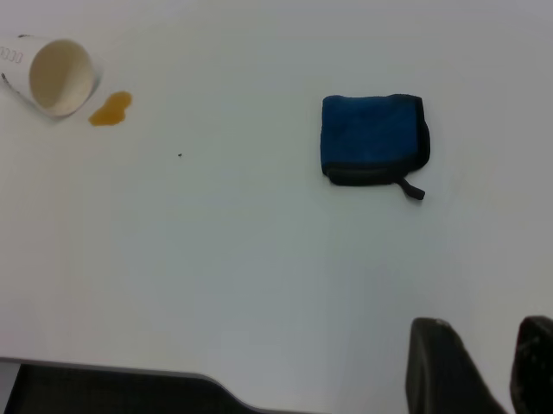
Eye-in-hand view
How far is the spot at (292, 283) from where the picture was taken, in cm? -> roughly 50.7 cm
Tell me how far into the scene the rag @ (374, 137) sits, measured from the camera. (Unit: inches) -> roughly 22.7 in
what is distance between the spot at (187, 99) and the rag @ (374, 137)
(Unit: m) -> roughly 0.230 m
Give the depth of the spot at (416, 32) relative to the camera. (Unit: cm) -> roughly 68.0 cm
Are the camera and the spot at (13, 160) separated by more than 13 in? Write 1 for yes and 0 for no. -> 1
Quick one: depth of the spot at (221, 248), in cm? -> roughly 53.1 cm
